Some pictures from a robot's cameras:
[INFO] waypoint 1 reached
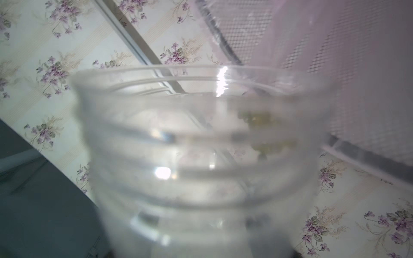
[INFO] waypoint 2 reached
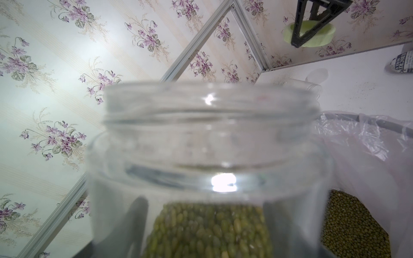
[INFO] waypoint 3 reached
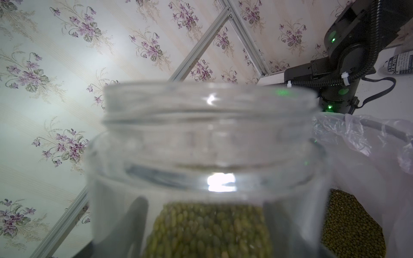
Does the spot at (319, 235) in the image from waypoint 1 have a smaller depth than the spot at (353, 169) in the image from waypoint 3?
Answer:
No
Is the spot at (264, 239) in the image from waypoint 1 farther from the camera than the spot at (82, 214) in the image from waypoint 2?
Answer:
No
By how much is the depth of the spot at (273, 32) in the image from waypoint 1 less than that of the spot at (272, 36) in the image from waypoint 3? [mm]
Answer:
613 mm
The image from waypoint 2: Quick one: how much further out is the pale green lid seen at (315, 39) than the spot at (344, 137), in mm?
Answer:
65 mm
